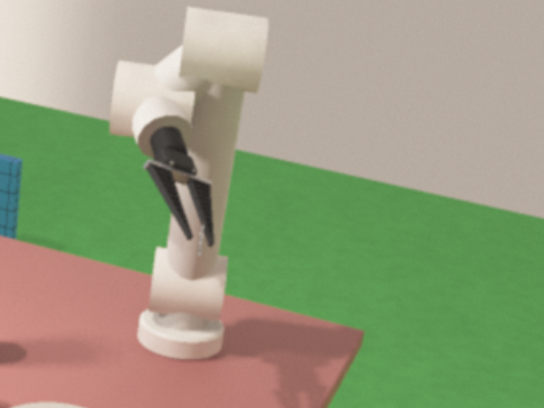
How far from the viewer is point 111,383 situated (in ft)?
5.005

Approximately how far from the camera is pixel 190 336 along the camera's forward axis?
162.6 cm

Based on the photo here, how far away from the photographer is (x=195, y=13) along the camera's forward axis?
145.4 centimetres

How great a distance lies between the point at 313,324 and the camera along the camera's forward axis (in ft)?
5.980

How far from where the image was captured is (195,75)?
1456 mm
